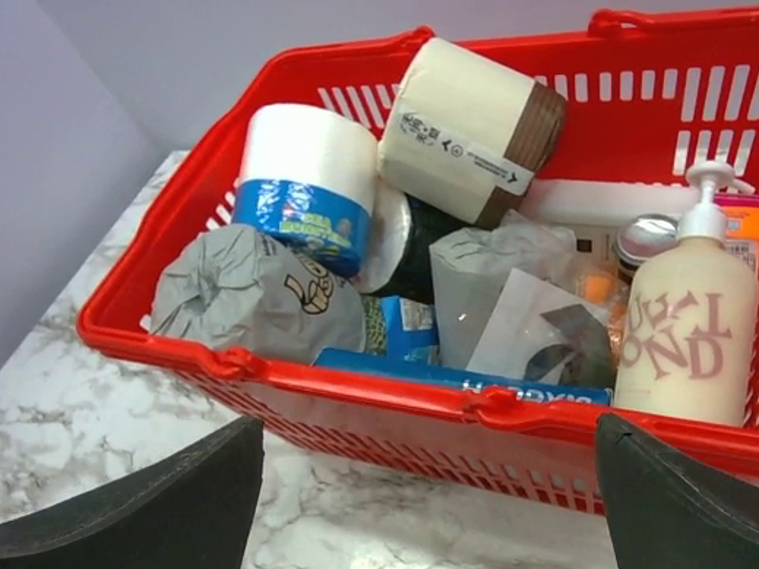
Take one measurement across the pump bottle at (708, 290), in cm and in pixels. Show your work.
True size ≈ 7.4 cm
Edges: (633, 280), (757, 298)
Apparent size = √((757 − 633)² + (298 − 280)²) = 125 px
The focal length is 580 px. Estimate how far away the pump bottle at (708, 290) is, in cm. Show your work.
Distance from the camera = focal length × true size ÷ apparent size = 580 × 7.4 ÷ 125 = 34.3 cm
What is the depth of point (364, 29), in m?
0.666
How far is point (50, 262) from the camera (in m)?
0.840
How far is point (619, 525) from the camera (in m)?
0.128
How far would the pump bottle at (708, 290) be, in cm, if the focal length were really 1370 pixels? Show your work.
Distance from the camera = focal length × true size ÷ apparent size = 1370 × 7.4 ÷ 125 = 81.1 cm
